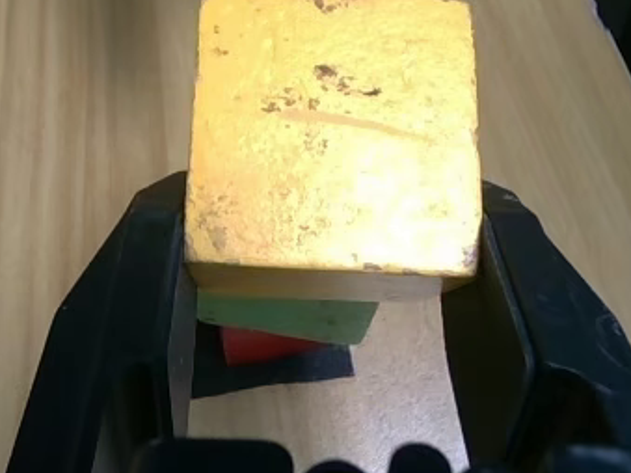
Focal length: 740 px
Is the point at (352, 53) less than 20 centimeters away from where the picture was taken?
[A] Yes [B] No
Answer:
A
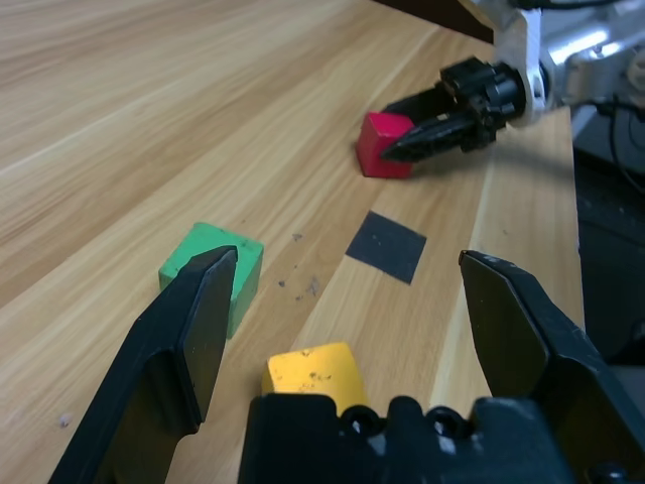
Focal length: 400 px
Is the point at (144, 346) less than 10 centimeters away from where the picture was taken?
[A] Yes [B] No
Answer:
A
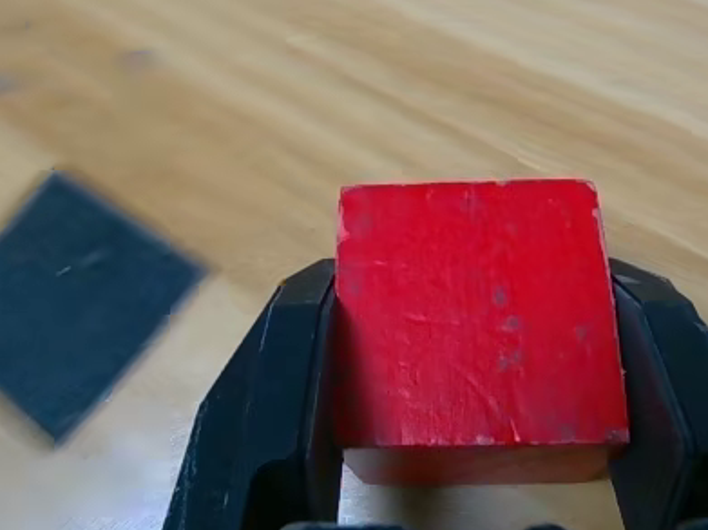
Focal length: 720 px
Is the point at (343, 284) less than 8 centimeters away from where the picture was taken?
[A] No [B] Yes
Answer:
A
